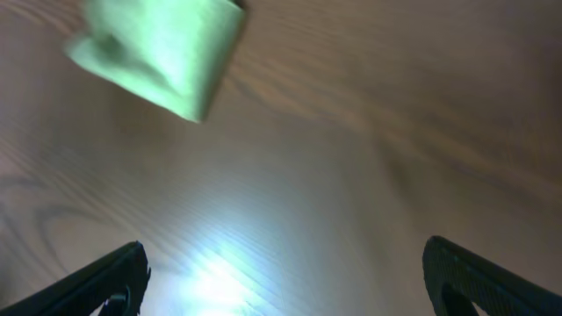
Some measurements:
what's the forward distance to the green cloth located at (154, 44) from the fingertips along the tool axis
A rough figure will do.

Around 0.24 meters to go.

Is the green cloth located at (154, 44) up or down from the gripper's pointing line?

It's up.

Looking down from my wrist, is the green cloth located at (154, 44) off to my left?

Yes.

